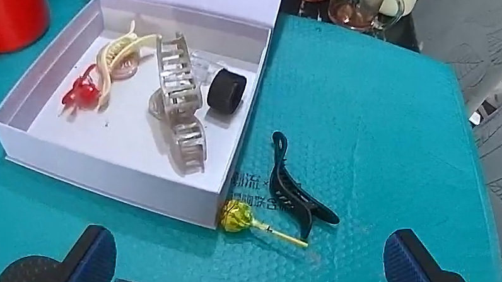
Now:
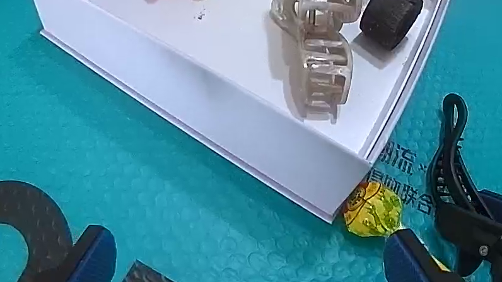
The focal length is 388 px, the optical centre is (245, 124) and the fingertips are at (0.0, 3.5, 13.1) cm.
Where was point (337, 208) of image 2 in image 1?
[215, 220]
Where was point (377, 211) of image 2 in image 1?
[236, 215]
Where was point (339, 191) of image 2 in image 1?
[212, 211]
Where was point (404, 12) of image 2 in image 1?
[233, 89]
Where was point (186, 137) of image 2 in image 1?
[120, 203]
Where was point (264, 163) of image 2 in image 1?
[167, 207]
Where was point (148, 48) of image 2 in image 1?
[81, 157]
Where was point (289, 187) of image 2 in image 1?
[185, 216]
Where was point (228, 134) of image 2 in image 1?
[142, 195]
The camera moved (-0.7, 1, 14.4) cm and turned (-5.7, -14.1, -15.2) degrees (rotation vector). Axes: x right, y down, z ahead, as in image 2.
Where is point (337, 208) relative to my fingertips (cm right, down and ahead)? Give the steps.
Match in image 1: (215, 220)
Lens distortion: too large to triangulate
Depth ≈ 17.4 cm
Right of the camera ≈ 4.2 cm
Down from the camera ≈ 3.9 cm
Offset = (right, down, depth) - fingertips = (4.2, 3.9, 17.4) - (0.0, 3.5, 13.1) = (4.2, 0.4, 4.3) cm
Between the fingers? no
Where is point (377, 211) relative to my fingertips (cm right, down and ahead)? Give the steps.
Match in image 1: (236, 215)
Lens distortion: too large to triangulate
Depth ≈ 16.6 cm
Right of the camera ≈ 6.0 cm
Down from the camera ≈ 4.0 cm
Offset = (right, down, depth) - fingertips = (6.0, 4.0, 16.6) - (0.0, 3.5, 13.1) = (6.0, 0.5, 3.5) cm
Between the fingers? no
